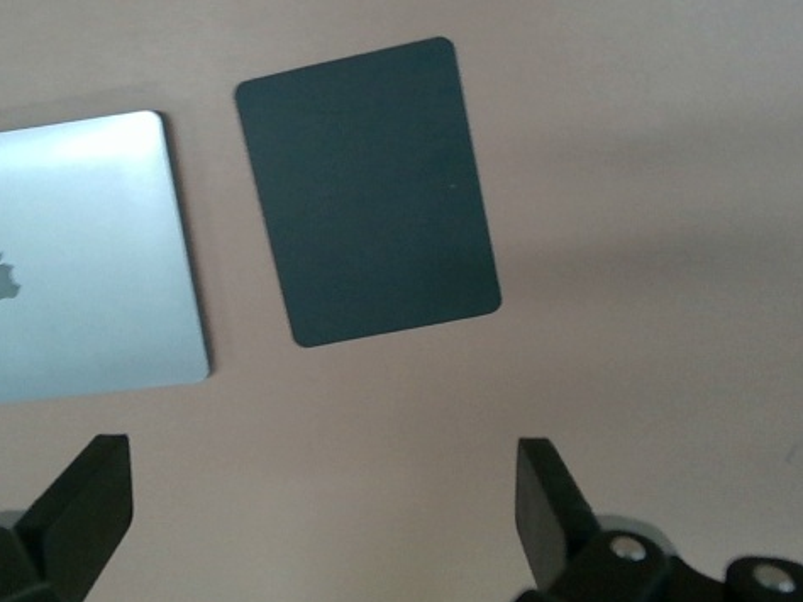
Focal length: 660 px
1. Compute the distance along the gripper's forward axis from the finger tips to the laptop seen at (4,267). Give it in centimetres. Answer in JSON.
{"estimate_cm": 34.4}
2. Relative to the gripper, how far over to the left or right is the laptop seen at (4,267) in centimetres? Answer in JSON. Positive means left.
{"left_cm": 27.1}
